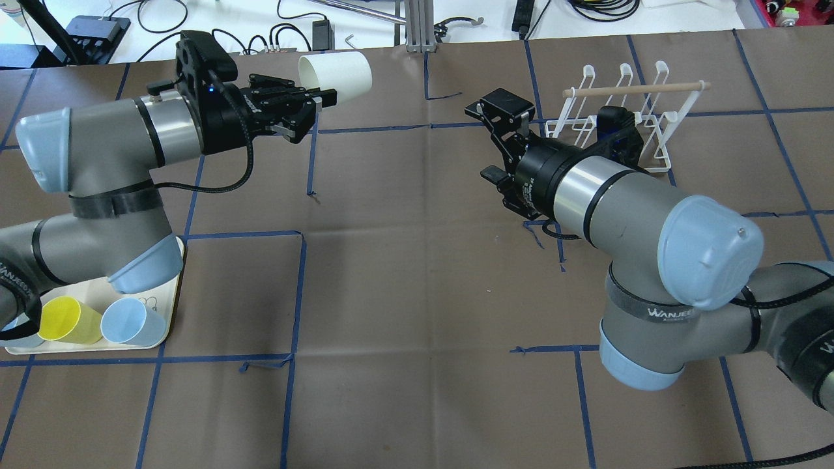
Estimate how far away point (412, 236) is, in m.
0.88
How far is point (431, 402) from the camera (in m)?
0.75
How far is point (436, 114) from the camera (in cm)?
99.5
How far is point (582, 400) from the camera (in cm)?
74.3
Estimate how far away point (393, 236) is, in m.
0.88
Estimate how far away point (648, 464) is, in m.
0.70
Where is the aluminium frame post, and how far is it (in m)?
(419, 14), 0.970 m
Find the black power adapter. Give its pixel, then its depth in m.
(323, 34), 1.208 m
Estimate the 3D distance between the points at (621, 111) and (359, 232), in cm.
55.3
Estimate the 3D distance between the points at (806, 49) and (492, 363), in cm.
100.3
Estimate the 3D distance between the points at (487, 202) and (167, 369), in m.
0.66
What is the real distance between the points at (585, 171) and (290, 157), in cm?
72.1
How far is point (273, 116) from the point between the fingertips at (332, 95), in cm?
10.5
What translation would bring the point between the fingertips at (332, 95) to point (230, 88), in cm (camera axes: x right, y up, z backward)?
-9.7, -2.2, 9.7
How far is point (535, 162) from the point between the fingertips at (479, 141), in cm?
14.1
